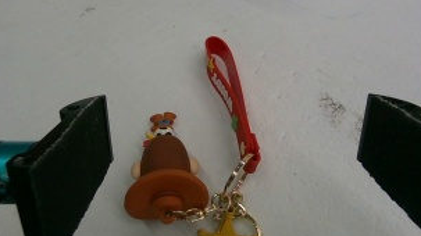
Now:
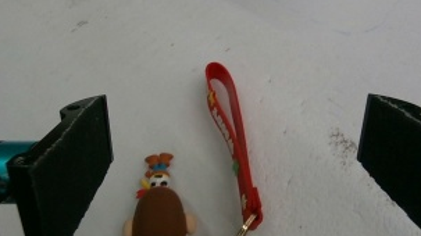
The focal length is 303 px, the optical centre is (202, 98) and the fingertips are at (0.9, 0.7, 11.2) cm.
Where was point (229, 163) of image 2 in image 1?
[228, 122]
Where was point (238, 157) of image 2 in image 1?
[237, 112]
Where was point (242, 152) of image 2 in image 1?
[240, 108]
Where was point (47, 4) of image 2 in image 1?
out of view
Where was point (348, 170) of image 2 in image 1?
[337, 127]
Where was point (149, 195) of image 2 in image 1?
[155, 141]
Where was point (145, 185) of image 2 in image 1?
[150, 136]
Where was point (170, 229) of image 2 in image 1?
[175, 162]
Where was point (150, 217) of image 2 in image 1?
[157, 156]
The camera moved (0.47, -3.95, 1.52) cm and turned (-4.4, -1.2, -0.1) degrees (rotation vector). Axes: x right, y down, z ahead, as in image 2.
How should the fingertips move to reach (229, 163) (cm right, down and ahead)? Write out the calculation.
Same point in image 1: (228, 122)
Lens distortion: small
Corrected for the turn = (228, 122) rotated by (4.4, 1.2, 0.1) degrees = (234, 99)
Shift in y = 99 - 163 = -64 px
Pixels from centre = 99 - 98 = 1 px
Depth = (focal length * move down - pixels from centre * move ahead) / shift = (303 * (-3.95) - 1 * 1.52) / (-64) = (-1196.85 - 1.52) / (-64) = -1198.37 / (-64) = 18.7 cm
Right of the camera = (x - centre x) * depth / focal length = (229 - 202) * 18.7 / 303 = 1.7 cm
Down from the camera = (y - centre y) * depth / focal length = (163 - 98) * 18.7 / 303 = 4.0 cm
From the fingertips = (right, down, depth) - fingertips = (1.7, 4.0, 18.7) - (0.9, 0.7, 11.2) = (0.8, 3.3, 7.5) cm
Would closing now pinch that exact spot? no
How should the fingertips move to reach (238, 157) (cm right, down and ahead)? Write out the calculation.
Same point in image 1: (237, 112)
Lens distortion: small
Corrected for the turn = (237, 112) rotated by (4.4, 1.2, 0.1) degrees = (243, 89)
Shift in y = 89 - 157 = -68 px
Pixels from centre = 89 - 98 = -9 px
Depth = (focal length * move down - pixels from centre * move ahead) / shift = (303 * (-3.95) - (-9) * 1.52) / (-68) = (-1196.85 - (-13.68)) / (-68) = -1183.17 / (-68) = 17.4 cm
Right of the camera = (x - centre x) * depth / focal length = (238 - 202) * 17.4 / 303 = 2.1 cm
Down from the camera = (y - centre y) * depth / focal length = (157 - 98) * 17.4 / 303 = 3.4 cm
From the fingertips = (right, down, depth) - fingertips = (2.1, 3.4, 17.4) - (0.9, 0.7, 11.2) = (1.2, 2.7, 6.2) cm
Would closing now pinch that exact spot? no
